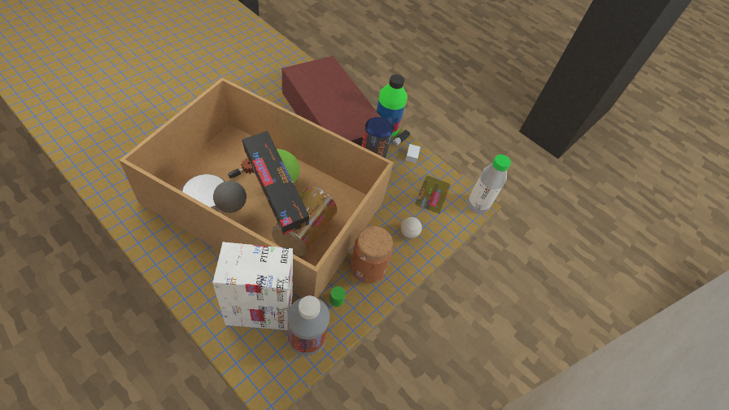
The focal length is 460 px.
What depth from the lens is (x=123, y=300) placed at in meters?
1.471

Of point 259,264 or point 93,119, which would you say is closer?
point 259,264

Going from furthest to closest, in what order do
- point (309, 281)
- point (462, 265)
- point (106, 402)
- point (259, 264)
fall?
1. point (462, 265)
2. point (106, 402)
3. point (309, 281)
4. point (259, 264)

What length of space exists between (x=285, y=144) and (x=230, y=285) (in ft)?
1.298

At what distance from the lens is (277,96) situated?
1062 millimetres

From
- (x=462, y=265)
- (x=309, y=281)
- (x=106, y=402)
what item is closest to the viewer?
(x=309, y=281)

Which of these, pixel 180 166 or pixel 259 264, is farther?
pixel 180 166

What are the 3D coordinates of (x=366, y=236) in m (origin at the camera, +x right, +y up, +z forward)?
(0.003, -0.051, 0.754)

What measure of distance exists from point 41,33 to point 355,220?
0.919 m

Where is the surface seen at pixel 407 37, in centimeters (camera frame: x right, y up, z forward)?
(23.4, 92.2, 252.0)

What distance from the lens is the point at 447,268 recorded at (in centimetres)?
169.7

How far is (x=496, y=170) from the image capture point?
845 mm

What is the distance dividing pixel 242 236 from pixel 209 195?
0.157m

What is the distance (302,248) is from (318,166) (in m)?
0.218

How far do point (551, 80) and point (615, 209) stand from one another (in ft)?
2.036

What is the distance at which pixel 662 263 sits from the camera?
1838 millimetres

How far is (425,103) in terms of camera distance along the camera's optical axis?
221.7 centimetres

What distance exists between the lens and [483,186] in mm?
876

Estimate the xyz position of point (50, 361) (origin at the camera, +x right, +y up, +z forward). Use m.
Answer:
(-0.917, -0.457, 1.340)

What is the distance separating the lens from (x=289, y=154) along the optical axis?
849 mm

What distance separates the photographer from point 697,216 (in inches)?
79.29

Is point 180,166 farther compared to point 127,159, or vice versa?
point 180,166

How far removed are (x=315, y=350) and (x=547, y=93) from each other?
1679 mm
